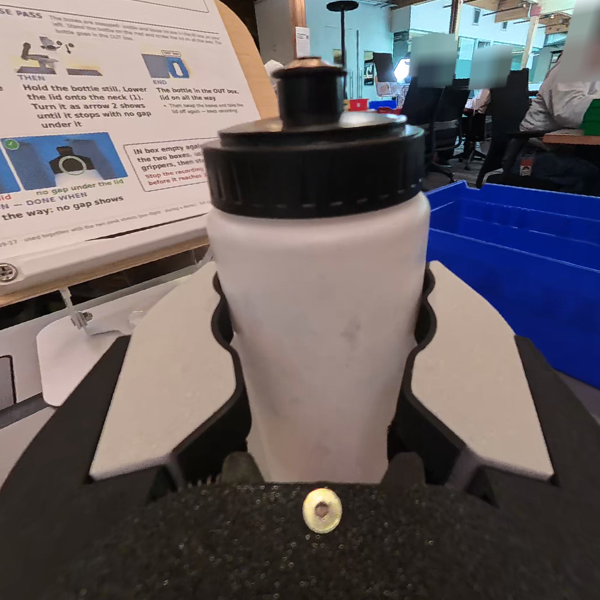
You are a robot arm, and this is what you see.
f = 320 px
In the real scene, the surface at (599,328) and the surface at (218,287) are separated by 10.7 in, point to point.
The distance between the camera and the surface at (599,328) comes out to 8.6 in.
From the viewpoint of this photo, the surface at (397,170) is 2.9 in away.
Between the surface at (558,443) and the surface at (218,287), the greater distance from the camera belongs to the surface at (218,287).
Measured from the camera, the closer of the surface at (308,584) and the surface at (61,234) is the surface at (308,584).
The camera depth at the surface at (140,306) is 16.1 in.
